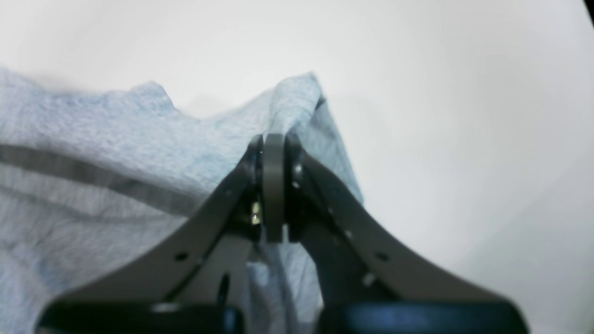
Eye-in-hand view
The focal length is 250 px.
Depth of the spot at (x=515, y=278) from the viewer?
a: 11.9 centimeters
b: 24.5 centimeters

b

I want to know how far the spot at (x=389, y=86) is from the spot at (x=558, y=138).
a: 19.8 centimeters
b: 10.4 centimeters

a

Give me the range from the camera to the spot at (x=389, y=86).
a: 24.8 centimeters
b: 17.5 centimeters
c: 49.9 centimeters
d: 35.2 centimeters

a

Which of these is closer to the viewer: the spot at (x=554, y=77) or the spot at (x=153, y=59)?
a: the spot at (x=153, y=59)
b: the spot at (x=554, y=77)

a

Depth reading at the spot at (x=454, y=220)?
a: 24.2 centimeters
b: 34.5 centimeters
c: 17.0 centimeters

a

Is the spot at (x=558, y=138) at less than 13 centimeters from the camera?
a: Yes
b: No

b

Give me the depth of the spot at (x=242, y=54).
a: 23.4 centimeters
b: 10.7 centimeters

a

